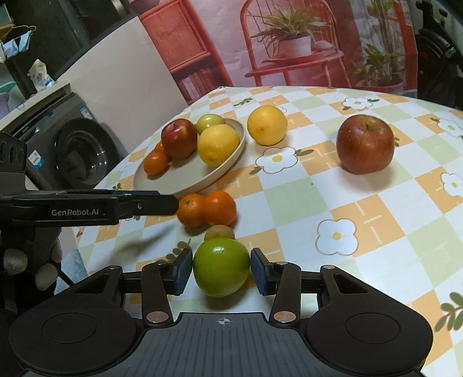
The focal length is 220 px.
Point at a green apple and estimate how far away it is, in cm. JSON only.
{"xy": [220, 261], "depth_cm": 13.0}
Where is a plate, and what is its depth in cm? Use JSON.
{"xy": [188, 176], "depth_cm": 31.5}
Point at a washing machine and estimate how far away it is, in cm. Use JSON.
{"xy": [71, 152], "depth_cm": 103.3}
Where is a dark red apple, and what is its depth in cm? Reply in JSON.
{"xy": [365, 147], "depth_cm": 16.4}
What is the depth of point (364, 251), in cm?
14.6
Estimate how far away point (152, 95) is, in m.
1.091
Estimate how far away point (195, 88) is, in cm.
80.5
